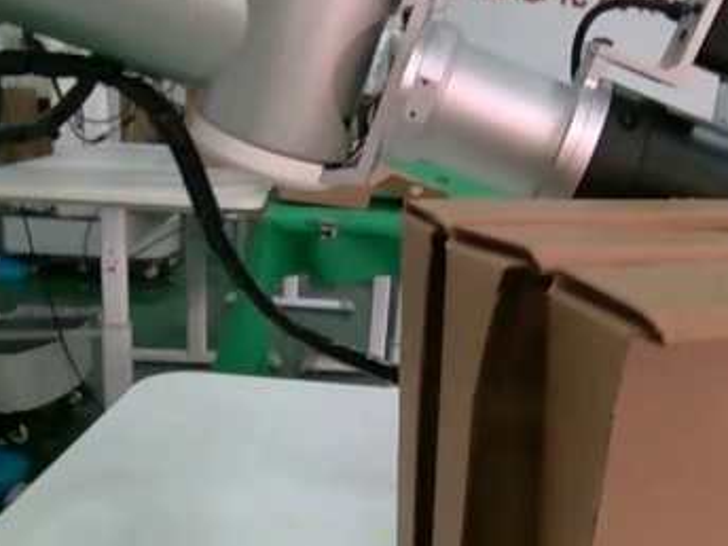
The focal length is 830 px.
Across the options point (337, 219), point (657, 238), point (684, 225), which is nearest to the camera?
point (657, 238)

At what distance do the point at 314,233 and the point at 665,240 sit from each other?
57.41 inches

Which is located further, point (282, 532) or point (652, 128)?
point (282, 532)

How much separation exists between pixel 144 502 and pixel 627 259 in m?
0.41

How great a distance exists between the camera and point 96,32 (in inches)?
15.23

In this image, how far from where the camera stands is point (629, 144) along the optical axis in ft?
1.20

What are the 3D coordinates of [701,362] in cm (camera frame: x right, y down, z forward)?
(9.5, 2.5, 22.7)

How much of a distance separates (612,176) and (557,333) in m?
0.18

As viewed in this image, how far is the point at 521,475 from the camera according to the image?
221 mm

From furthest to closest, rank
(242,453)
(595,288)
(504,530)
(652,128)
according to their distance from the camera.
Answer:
(242,453), (652,128), (504,530), (595,288)

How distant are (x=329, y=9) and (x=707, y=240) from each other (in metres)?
0.19

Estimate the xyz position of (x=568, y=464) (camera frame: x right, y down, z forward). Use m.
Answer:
(0.051, 0.047, 0.199)

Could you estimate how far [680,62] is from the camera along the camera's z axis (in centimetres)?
37.6

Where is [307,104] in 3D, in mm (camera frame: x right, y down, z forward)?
(-24, -73, 376)

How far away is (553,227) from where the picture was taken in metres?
0.27

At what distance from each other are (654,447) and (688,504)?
2.4cm

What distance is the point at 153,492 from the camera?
0.55 m

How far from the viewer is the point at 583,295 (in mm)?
194

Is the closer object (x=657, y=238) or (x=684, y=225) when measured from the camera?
(x=657, y=238)

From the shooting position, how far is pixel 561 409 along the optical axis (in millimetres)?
205

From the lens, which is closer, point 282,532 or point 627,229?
point 627,229

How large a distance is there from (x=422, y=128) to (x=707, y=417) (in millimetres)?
194

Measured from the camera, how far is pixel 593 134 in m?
0.37
